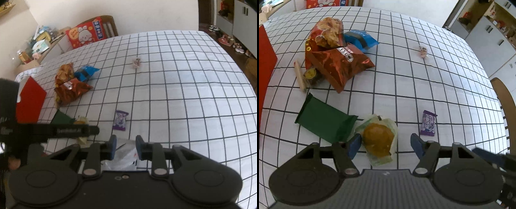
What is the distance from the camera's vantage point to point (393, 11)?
0.81 m

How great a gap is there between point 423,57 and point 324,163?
0.968 feet

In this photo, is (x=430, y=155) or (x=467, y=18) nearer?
(x=430, y=155)

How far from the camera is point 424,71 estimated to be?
0.808 feet

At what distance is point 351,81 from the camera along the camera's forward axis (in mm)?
195

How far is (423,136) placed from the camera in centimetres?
18.6

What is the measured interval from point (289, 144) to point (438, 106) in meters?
0.27

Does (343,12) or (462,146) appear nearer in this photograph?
(462,146)

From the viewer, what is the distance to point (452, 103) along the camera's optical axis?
0.23m

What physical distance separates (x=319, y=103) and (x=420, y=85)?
0.18m

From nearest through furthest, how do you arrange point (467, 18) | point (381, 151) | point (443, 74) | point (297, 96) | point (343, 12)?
1. point (381, 151)
2. point (297, 96)
3. point (443, 74)
4. point (343, 12)
5. point (467, 18)

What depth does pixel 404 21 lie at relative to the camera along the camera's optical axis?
13.15 inches

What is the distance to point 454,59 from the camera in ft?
1.02

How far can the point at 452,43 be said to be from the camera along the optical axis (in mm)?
361

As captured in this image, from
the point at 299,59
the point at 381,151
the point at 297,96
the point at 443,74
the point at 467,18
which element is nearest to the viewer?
the point at 381,151

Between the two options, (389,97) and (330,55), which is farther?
(389,97)

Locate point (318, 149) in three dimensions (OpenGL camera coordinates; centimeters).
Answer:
(-5.2, -3.3, -7.8)

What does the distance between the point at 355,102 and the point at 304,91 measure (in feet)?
0.31

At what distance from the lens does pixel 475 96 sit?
10.59 inches

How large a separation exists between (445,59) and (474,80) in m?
0.12

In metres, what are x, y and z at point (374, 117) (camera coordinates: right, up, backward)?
(-0.016, -0.014, -0.152)

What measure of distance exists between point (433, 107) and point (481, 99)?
207 millimetres

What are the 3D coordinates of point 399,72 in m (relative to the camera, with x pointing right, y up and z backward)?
(0.024, 0.066, -0.227)
